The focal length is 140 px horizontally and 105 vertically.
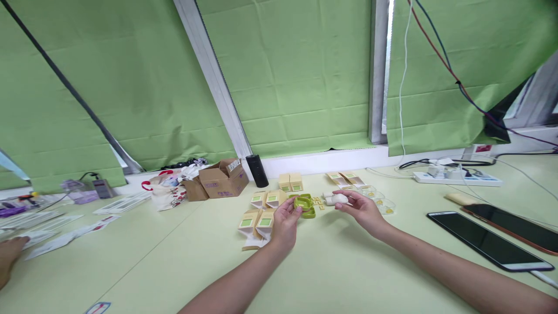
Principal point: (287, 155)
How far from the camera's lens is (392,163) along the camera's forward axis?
759mm

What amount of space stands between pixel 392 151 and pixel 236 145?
0.855 m

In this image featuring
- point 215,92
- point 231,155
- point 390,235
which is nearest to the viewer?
point 390,235

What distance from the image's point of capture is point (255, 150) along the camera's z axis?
866 millimetres

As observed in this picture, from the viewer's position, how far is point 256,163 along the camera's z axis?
0.670 meters

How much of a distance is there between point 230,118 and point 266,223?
662 millimetres

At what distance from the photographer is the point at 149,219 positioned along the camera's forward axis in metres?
0.588

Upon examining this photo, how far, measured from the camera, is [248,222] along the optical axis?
1.395 feet

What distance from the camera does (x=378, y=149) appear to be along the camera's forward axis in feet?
2.514

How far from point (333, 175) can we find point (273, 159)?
344mm

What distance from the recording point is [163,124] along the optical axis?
2.586 ft

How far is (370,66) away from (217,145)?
95.6 centimetres

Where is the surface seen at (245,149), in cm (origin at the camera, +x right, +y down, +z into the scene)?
(-24.5, -4.5, 82.4)

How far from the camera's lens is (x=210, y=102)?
712mm

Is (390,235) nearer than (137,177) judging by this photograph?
Yes

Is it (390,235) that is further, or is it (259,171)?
(259,171)

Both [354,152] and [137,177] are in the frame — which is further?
[137,177]

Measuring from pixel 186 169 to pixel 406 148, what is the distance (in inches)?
45.01

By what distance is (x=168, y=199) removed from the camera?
0.665 metres

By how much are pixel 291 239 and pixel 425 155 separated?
0.876 meters

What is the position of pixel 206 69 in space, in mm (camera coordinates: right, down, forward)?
(-366, -521, 635)

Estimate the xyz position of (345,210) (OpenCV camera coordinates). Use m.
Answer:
(0.144, 0.178, 0.342)

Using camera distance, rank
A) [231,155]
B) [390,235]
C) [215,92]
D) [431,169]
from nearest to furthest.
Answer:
[390,235] → [431,169] → [215,92] → [231,155]
